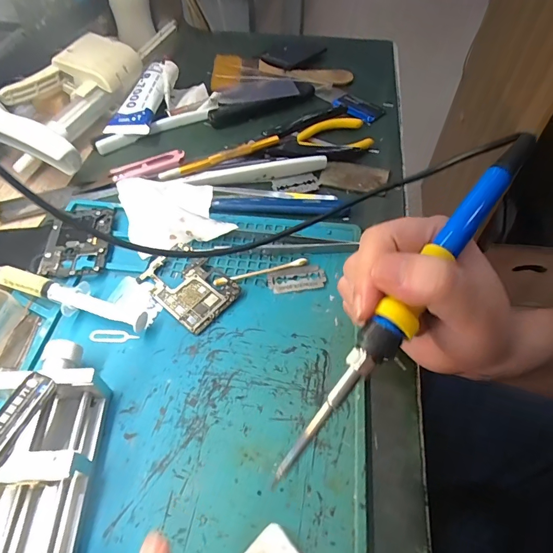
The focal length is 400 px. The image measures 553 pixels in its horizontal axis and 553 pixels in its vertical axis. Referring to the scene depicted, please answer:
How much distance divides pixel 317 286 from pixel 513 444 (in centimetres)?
30.4

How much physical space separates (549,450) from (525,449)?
0.02m

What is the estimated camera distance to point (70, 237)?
0.31m

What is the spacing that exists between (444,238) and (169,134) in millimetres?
306

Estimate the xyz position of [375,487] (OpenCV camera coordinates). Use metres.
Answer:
(0.053, 0.113, 0.211)

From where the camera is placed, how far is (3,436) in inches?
7.51

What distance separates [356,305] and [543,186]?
1053 mm

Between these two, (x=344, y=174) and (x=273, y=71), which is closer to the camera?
(x=344, y=174)

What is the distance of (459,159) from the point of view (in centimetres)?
27.1

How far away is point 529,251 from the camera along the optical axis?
971 mm

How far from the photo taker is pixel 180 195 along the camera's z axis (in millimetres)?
328

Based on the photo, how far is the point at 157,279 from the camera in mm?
287

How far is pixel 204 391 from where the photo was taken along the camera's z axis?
241mm

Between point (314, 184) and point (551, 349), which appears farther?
point (314, 184)

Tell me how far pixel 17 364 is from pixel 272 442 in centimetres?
16.9

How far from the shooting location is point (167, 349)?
258 mm

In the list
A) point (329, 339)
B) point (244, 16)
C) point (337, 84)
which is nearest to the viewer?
point (329, 339)

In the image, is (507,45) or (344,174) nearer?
(344,174)

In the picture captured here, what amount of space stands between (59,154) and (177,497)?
10.82 inches

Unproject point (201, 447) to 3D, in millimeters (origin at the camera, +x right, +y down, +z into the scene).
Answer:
(-42, 96, 221)

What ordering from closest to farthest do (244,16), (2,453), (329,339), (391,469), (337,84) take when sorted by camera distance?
(2,453) → (391,469) → (329,339) → (337,84) → (244,16)

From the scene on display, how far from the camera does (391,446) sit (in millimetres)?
224

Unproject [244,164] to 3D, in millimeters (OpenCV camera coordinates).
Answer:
(-29, -101, 356)
